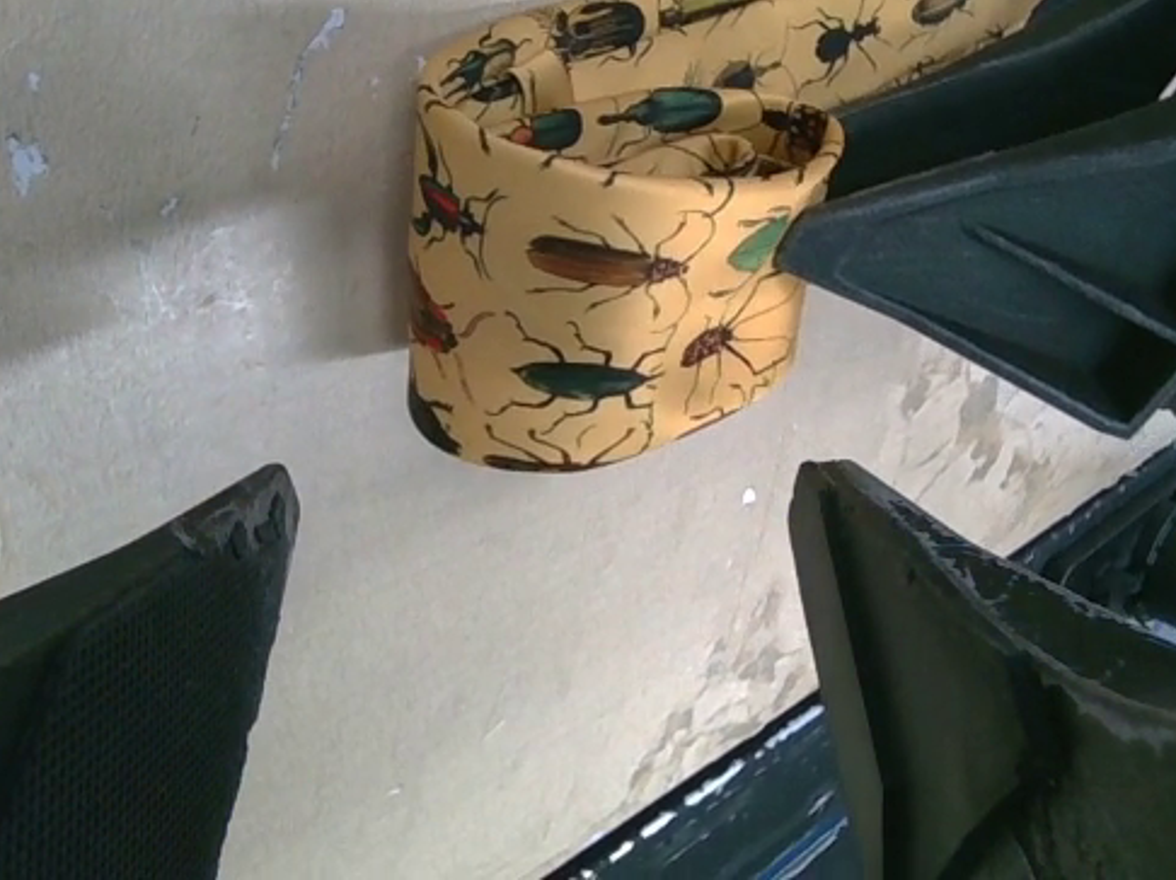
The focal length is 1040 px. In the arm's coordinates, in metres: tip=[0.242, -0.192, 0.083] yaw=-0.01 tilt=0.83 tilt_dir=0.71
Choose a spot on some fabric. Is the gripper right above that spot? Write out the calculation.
Fabric: pixel (627, 117)
Spot straight below the gripper: (333, 343)
Offset right in the image ≈ 0.060 m
Offset up in the image ≈ 0.041 m
Image right, in the arm's axes = (cos(yaw), sin(yaw)) = (cos(-0.01), sin(-0.01)) = (1.000, -0.010)
Image up, in the arm's axes = (-sin(yaw), cos(yaw)) = (0.010, 1.000)
Move = offset right * image right + offset up * image up = 0.060 * (1.000, -0.010) + 0.041 * (0.010, 1.000) = (0.060, 0.040) m
Goal = tip + move = (0.242, -0.192) + (0.060, 0.040) = (0.302, -0.152) m
Distance to move = sqrt(0.060^2 + 0.040^2) = 0.072 m
Lined up (within 0.02 m)? 0.072 >= 0.02, so no
